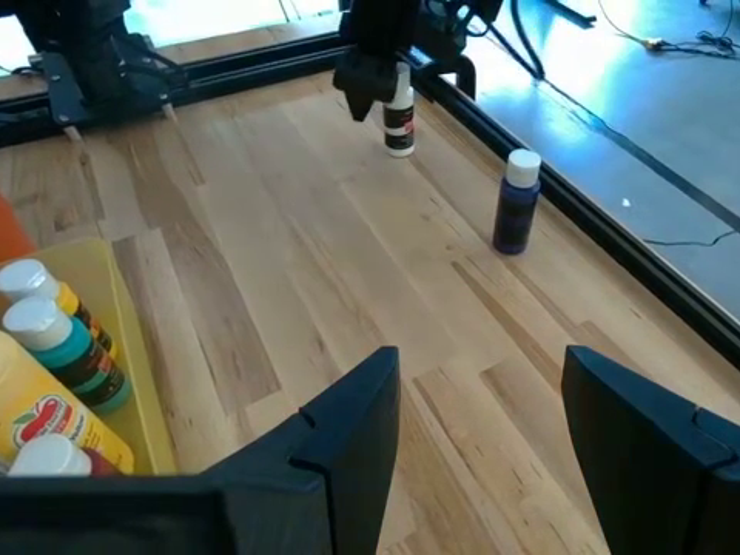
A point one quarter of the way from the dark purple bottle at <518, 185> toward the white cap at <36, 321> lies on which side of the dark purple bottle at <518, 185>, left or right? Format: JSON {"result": "left"}
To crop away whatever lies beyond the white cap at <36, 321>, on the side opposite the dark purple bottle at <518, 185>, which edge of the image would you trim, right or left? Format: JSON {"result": "left"}
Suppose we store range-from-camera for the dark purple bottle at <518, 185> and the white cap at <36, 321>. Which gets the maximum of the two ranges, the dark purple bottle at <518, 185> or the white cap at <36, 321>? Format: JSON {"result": "the dark purple bottle"}
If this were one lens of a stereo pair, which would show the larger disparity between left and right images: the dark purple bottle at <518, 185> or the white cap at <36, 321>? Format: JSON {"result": "the white cap"}
